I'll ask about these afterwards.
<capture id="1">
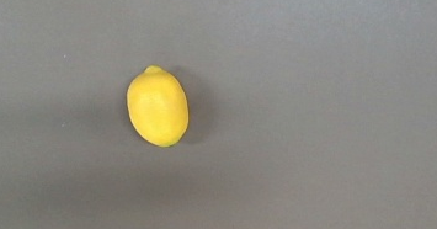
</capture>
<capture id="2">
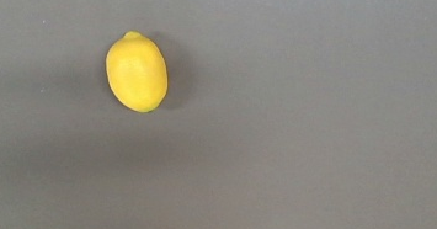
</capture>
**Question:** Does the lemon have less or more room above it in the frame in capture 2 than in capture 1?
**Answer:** Less

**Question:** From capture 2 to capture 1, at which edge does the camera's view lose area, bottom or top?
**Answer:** Bottom

